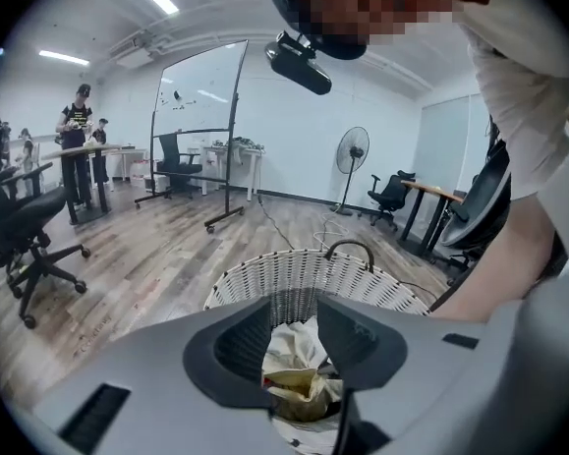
Q: Could you tell me how far apart the clothes at <296, 362> and the spot at pixel <397, 238> really are?
A: 2.07m
Q: i need the depth for the clothes at <296, 362>
A: 0.34m
Q: Work out how far the spot at pixel <245, 106> is from the camera's viewpoint.
A: 2.13m
Q: Is the spot at pixel <288, 188> nearer to the point the photo was taken from than the spot at pixel <397, 238>?
A: no
Q: What is the distance between the camera and the spot at pixel <242, 118>?
A: 2.21m
Q: What's the distance to the spot at pixel <165, 261> from the camera position?
A: 0.76m
